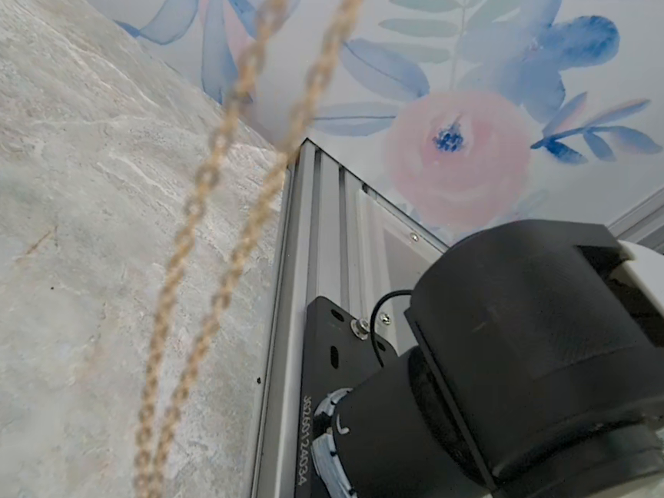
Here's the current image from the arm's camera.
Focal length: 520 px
Which of the two, the surface at (124, 36) or the surface at (589, 233), is further from the camera? Answer: surface at (124, 36)
What's the range from the camera to the surface at (451, 72)? (in cm) Number only. Answer: 47.0
how far between the surface at (451, 72) and the surface at (385, 100)
(in cm) Number only. Answer: 5.6
Find the distance between the surface at (589, 233) and the surface at (382, 306). (in cm) Number only. Answer: 18.0
the surface at (385, 100) further than 20 cm from cam
Reply YES or NO. Answer: YES
Estimate the real-world distance between the surface at (102, 211) and the surface at (124, 36). (in cm) Number only. Answer: 18.7
In this picture, how far from the camera is the surface at (382, 306)? (in cm) Number only. Answer: 38.8
